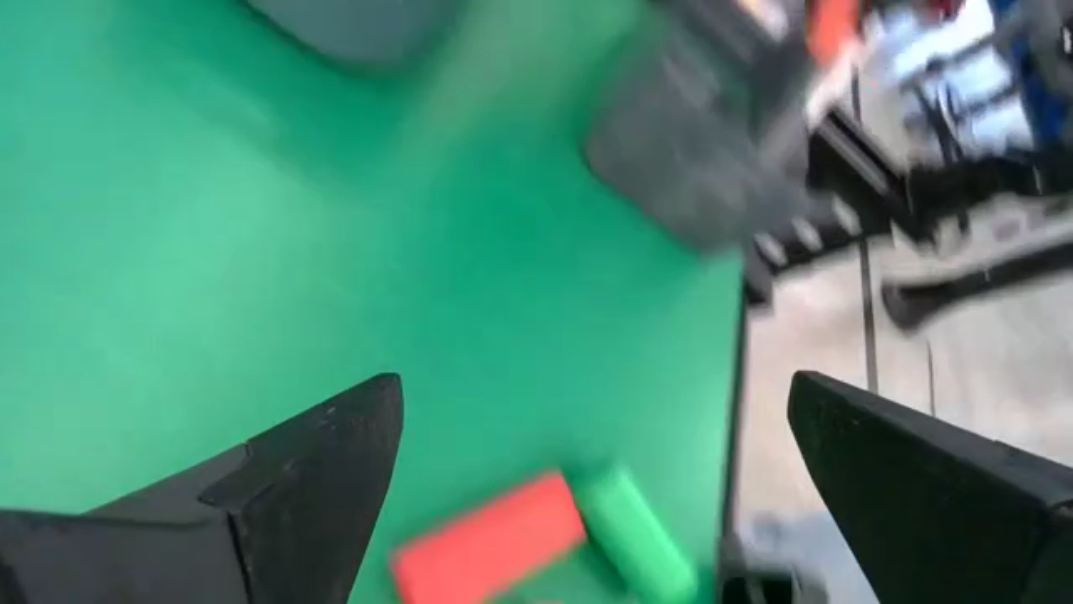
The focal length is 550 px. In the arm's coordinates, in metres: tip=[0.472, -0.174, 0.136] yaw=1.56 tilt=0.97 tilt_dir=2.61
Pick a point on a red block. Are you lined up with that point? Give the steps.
Red block: at (463, 562)
Where the gripper would land if lowered straight down: (372, 477)
Offset right in the image ≈ 0.029 m
Offset up in the image ≈ -0.029 m
Image right, in the arm's axes = (cos(yaw), sin(yaw)) = (cos(1.56), sin(1.56)) = (0.011, 1.000)
Image up, in the arm's axes = (-sin(yaw), cos(yaw)) = (-1.000, 0.011)
Move = offset right * image right + offset up * image up = 0.029 * (0.011, 1.000) + (-0.029) * (-1.000, 0.011) = (0.029, 0.029) m
New position = tip + move = (0.472, -0.174) + (0.029, 0.029) = (0.501, -0.145) m
Length of the move = sqrt(0.029^2 + 0.029^2) = 0.041 m
Lined up (within 0.02 m)? 0.041 >= 0.02, so no
